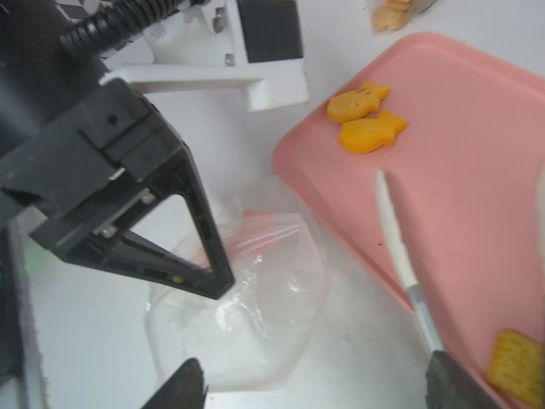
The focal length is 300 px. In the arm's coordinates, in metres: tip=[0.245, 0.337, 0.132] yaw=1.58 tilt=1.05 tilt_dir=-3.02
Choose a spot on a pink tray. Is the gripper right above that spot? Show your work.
Pink tray: at (491, 117)
Going straight down, the gripper lands at: (332, 392)
Gap right in the image ≈ 0.153 m
Gap up in the image ≈ 0.197 m
Image right, in the arm's axes = (cos(yaw), sin(yaw)) = (cos(1.58), sin(1.58)) = (-0.009, 1.000)
Image up, in the arm's axes = (-sin(yaw), cos(yaw)) = (-1.000, -0.009)
Move = gap right × image right + gap up × image up = 0.153 × (-0.009, 1.000) + 0.197 × (-1.000, -0.009) = (-0.198, 0.151) m
Goal = tip + move = (0.245, 0.337) + (-0.198, 0.151) = (0.047, 0.488) m
Distance to move = √((-0.198)² + 0.151²) = 0.249 m
Lined up (within 0.02 m)? 0.249 ≥ 0.02, so no
